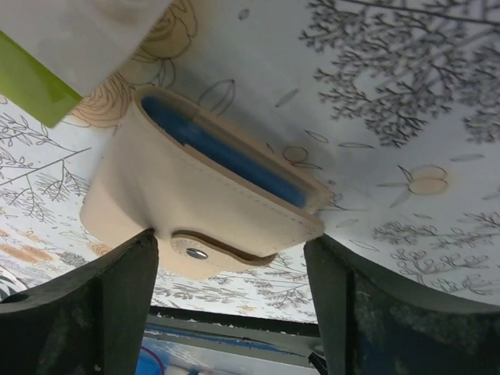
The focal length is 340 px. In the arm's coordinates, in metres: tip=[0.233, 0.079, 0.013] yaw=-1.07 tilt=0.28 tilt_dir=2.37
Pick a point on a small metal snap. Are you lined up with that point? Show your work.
Small metal snap: at (198, 254)
Spot straight below the gripper: (231, 232)
Gap right in the image: about -0.012 m
Gap up in the image: about -0.003 m
Image right, in the arm's axes = (cos(yaw), sin(yaw)) = (cos(-1.07), sin(-1.07)) = (0.480, -0.877)
Image up, in the arm's axes = (-sin(yaw), cos(yaw)) = (0.877, 0.480)
Move = gap right * image right + gap up * image up = -0.012 * (0.480, -0.877) + (-0.003) * (0.877, 0.480) = (-0.008, 0.009) m
Target = tip + move = (0.233, 0.079) + (-0.008, 0.009) = (0.225, 0.088) m
Distance to move = sqrt((-0.008)^2 + 0.009^2) = 0.012 m
Lined up (within 0.02 m)? 0.012 < 0.02, so yes
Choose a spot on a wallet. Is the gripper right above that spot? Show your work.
Wallet: at (191, 181)
Spot straight below the gripper: (231, 232)
Gap right in the image: about -0.011 m
Gap up in the image: about 0.045 m
Image right, in the arm's axes = (cos(yaw), sin(yaw)) = (cos(-1.07), sin(-1.07)) = (0.480, -0.877)
Image up, in the arm's axes = (-sin(yaw), cos(yaw)) = (0.877, 0.480)
Move = gap right * image right + gap up * image up = -0.011 * (0.480, -0.877) + 0.045 * (0.877, 0.480) = (0.034, 0.031) m
Target = tip + move = (0.233, 0.079) + (0.034, 0.031) = (0.267, 0.110) m
Distance to move = sqrt(0.034^2 + 0.031^2) = 0.046 m
Lined up (within 0.02 m)? 0.046 >= 0.02, so no
